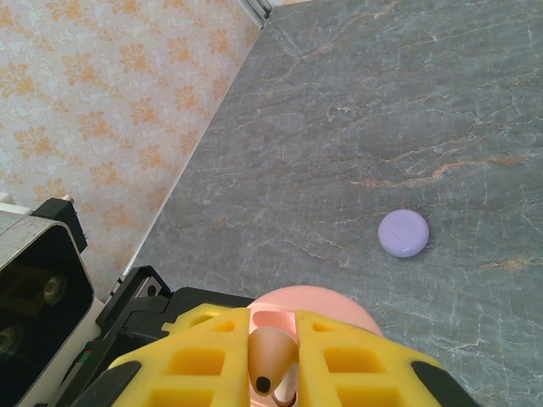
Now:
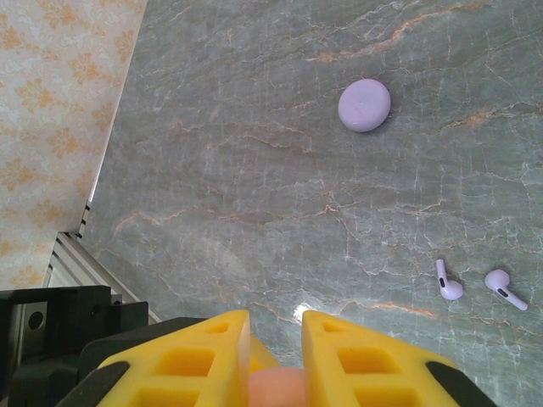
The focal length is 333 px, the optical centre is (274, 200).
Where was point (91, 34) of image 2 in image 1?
[163, 131]
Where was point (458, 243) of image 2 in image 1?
[499, 393]
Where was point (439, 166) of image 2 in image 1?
[476, 304]
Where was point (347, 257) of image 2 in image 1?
hidden
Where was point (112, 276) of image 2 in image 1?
hidden
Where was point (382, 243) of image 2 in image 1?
hidden
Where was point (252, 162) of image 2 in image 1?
[288, 267]
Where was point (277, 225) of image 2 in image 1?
hidden
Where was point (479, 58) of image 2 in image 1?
[515, 207]
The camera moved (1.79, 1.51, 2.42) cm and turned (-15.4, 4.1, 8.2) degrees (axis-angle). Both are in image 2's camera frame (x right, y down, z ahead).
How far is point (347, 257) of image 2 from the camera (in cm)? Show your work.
Same point in image 1: hidden, so can't triangulate
Depth ≈ 32.5 cm
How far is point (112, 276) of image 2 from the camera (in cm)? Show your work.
Same point in image 1: hidden, so can't triangulate
Depth ≈ 55.0 cm
